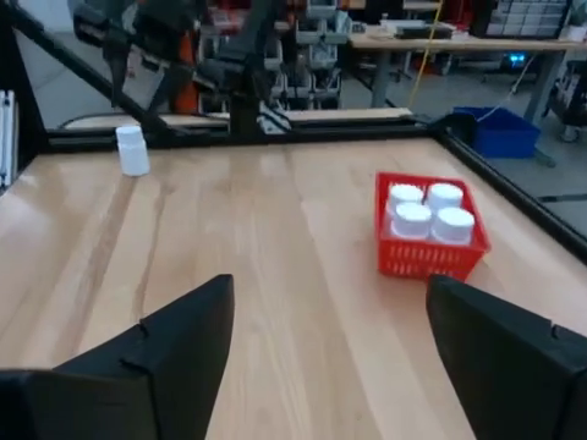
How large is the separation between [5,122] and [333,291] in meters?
0.569

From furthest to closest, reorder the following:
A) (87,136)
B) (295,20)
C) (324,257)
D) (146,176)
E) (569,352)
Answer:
(295,20) → (87,136) → (146,176) → (324,257) → (569,352)

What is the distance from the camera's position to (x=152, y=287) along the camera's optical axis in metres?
0.406

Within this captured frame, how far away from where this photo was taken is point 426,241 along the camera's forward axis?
1.295ft

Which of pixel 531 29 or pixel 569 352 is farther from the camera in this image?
pixel 531 29

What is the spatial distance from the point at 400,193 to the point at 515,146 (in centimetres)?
268.3

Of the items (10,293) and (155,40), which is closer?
(10,293)

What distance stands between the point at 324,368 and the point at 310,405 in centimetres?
3.6

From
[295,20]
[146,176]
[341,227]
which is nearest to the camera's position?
[341,227]

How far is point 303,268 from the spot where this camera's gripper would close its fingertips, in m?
0.332

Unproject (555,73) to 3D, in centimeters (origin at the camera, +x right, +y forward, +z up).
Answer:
(184.7, 277.0, 103.0)

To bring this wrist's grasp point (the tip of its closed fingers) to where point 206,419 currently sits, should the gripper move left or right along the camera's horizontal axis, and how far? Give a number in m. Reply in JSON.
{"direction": "left", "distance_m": 0.028}

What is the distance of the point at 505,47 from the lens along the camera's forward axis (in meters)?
2.300

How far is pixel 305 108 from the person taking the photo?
2.327 metres

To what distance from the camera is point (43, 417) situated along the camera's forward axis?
1.46 inches

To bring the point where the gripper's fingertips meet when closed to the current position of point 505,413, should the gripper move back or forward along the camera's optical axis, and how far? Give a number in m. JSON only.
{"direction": "back", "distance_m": 0.036}

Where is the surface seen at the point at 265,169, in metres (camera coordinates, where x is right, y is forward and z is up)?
(-0.045, 0.644, 0.083)

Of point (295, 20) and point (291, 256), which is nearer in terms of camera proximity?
point (291, 256)

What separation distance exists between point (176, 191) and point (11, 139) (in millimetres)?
277

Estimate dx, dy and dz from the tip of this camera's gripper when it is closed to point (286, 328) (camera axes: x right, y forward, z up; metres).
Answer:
(-0.016, 0.257, -0.081)

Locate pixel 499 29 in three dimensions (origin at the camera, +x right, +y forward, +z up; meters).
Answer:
(1.230, 2.350, 1.136)

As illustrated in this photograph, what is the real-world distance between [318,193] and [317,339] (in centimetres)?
26.9

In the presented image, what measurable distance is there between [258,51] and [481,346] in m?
0.655

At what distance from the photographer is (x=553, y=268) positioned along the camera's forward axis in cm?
44.9

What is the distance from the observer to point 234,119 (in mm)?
699

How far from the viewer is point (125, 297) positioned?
393 mm

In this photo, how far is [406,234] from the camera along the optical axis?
1.350 feet
